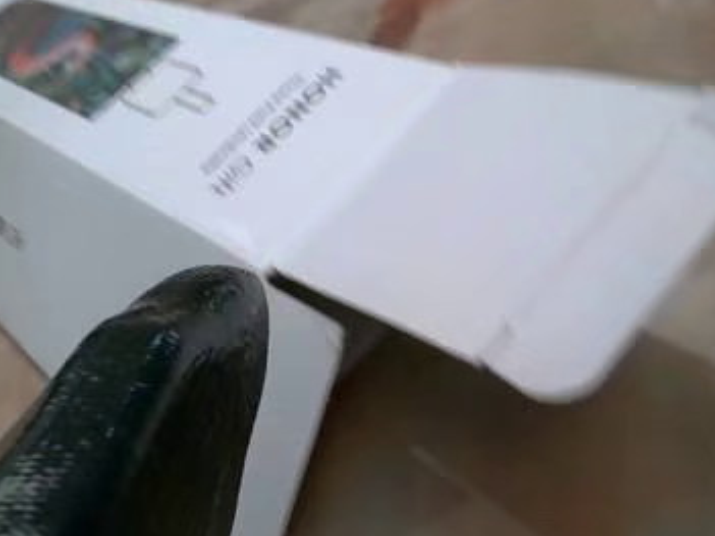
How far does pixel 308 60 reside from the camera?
18.4cm

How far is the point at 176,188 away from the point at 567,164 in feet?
0.267

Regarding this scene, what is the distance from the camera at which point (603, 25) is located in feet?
0.708

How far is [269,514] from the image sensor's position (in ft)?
0.464

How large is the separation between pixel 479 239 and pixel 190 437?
0.066m

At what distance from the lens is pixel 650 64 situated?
0.201 m

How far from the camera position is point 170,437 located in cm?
6.8

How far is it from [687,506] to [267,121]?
4.32 inches

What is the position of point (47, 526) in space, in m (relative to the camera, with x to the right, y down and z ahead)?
(-0.021, 0.017, 0.057)

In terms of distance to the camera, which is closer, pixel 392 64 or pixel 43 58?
pixel 392 64

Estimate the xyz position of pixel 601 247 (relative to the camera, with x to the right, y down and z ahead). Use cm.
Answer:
(3.4, -0.3, 11.3)

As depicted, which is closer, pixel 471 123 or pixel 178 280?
pixel 178 280

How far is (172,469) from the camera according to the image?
0.224ft

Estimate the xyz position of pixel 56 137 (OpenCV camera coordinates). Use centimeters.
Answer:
(-7.0, -3.0, 20.2)

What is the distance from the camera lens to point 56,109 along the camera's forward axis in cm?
21.1

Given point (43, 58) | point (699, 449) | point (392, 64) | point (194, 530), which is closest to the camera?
point (194, 530)

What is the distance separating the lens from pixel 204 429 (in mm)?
76

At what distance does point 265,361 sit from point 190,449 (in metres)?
0.031

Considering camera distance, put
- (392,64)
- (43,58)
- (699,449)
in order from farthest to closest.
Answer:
(43,58) → (392,64) → (699,449)

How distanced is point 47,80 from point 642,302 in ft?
0.576

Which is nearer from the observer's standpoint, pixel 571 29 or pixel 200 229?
pixel 200 229

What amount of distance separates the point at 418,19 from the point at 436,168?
11.9cm

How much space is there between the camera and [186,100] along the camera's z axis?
19.0cm
